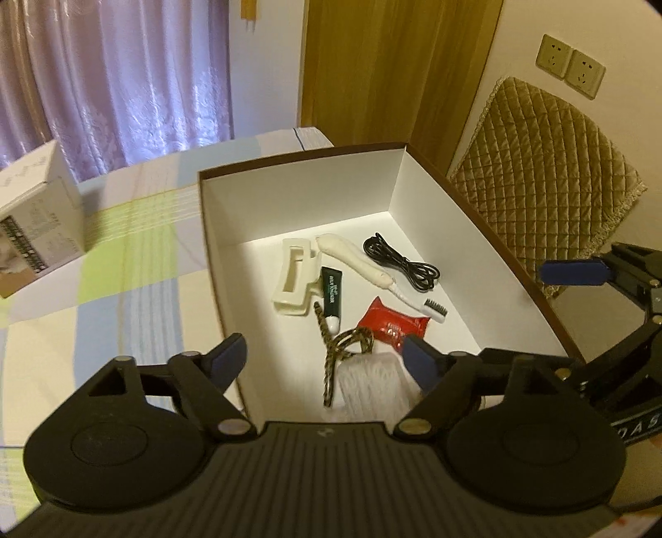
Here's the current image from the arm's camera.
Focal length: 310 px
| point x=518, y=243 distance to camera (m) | 0.631 |
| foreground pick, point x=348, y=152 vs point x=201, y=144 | point x=348, y=152 |
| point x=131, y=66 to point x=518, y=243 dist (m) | 1.487 |
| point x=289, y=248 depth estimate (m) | 0.342 |
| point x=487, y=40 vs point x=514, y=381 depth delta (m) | 0.474 |
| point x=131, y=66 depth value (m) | 0.877 |
